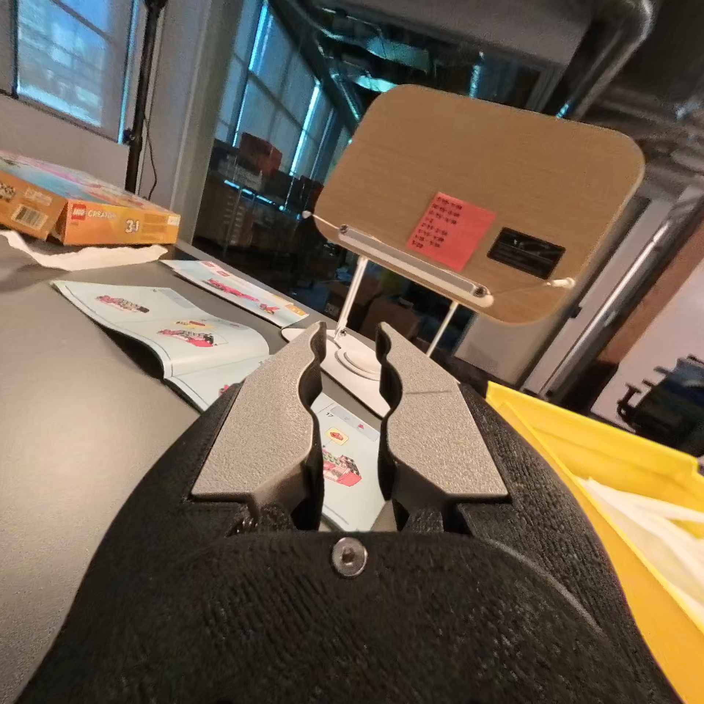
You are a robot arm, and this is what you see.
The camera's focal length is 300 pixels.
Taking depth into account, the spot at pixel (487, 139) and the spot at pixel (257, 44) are 4.894 meters apart.
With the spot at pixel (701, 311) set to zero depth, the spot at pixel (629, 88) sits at -1.140 meters.
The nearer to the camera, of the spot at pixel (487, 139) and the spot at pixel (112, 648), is the spot at pixel (112, 648).
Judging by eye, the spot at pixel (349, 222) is 0.406 meters from the camera.
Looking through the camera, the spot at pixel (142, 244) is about 0.537 meters away.
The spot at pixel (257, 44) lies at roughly 3.567 meters from the camera.
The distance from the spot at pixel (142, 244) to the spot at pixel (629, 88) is 3.751 meters.
